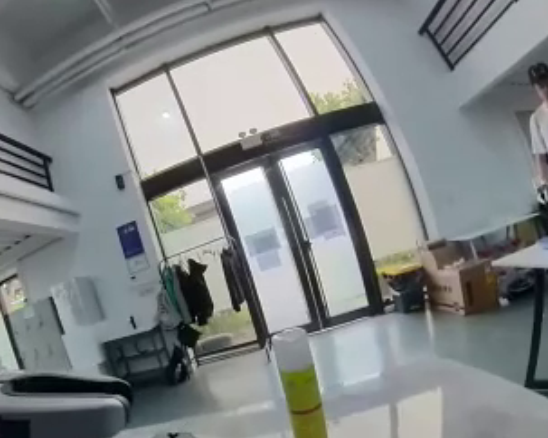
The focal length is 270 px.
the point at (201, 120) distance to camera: 3.83 meters
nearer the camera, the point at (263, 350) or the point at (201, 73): the point at (263, 350)
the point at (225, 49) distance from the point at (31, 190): 3.41 meters
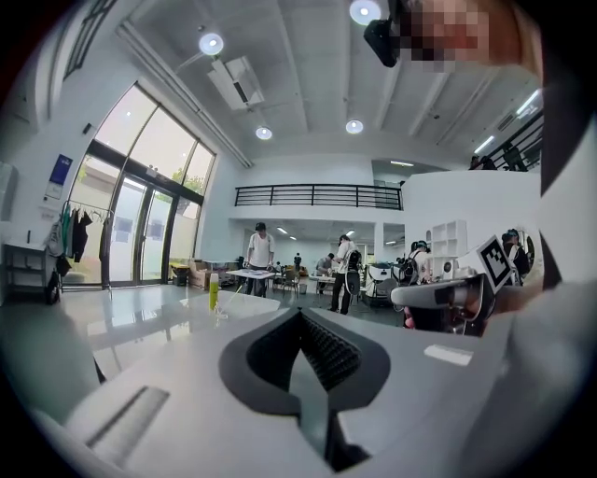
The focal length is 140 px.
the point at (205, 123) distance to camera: 2.99 meters
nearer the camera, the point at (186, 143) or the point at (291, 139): the point at (186, 143)
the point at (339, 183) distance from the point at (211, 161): 4.53 meters
